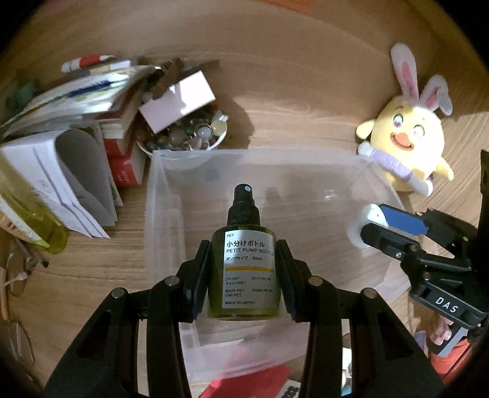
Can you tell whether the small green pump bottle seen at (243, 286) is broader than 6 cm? Nope.
